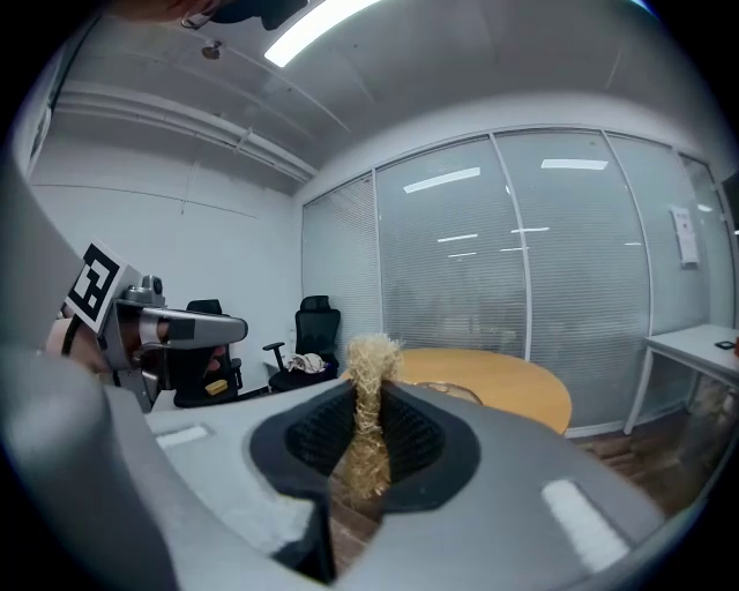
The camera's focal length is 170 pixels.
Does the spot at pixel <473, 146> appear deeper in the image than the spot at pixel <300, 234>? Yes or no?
no
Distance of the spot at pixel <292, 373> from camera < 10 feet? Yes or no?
yes
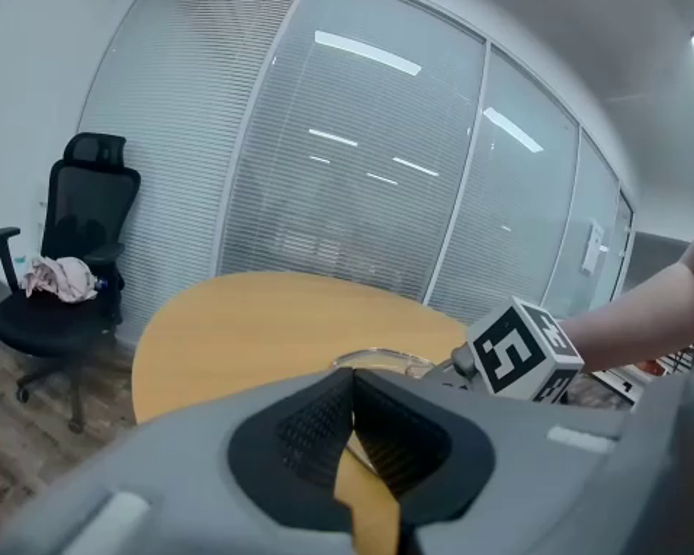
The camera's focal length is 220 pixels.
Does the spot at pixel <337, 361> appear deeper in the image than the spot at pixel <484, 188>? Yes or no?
no
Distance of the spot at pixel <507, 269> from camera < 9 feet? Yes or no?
yes
